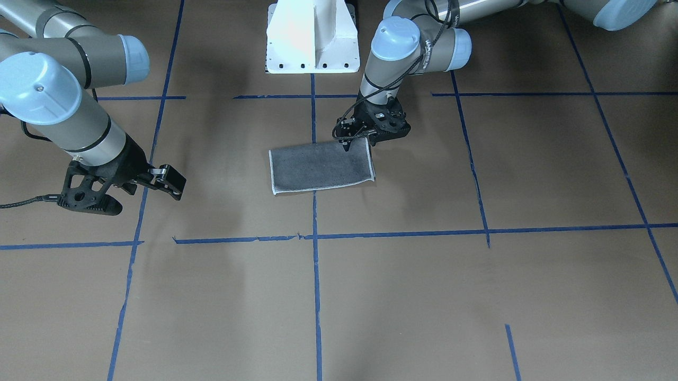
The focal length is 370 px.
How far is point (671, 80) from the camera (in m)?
1.08
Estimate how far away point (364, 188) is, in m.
0.89
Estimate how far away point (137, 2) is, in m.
1.11
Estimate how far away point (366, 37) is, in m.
1.08
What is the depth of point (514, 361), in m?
0.74
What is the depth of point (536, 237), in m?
0.85
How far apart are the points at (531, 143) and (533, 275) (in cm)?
35.7
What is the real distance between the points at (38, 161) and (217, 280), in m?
0.54
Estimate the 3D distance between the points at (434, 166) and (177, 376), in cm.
72.6
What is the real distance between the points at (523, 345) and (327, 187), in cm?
54.2
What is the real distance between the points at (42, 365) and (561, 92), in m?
1.39
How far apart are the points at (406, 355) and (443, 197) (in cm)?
36.8
